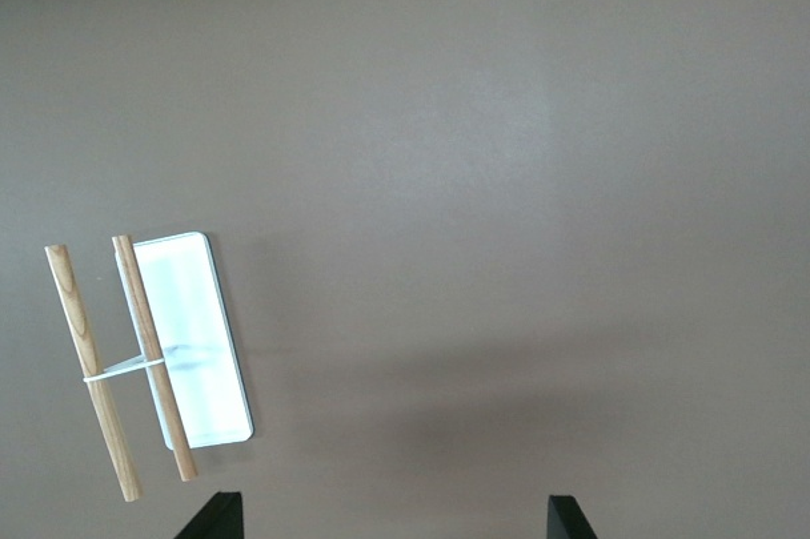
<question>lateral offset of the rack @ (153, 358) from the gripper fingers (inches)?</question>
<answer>left: 9.8 inches</answer>
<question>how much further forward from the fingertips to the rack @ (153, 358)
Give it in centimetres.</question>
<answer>31.6 centimetres</answer>
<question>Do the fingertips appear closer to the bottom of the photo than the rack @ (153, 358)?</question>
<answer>yes</answer>
